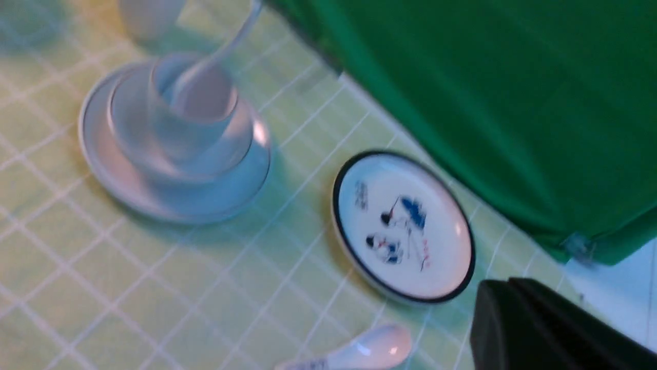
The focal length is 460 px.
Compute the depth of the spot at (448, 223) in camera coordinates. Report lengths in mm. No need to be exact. About 564 mm.
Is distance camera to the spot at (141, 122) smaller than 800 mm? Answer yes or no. Yes.
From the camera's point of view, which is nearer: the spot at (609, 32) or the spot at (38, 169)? The spot at (38, 169).
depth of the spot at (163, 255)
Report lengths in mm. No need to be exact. About 403 mm.
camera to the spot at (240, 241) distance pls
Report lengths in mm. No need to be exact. About 442 mm.
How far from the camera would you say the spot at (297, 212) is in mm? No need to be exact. About 488 mm.
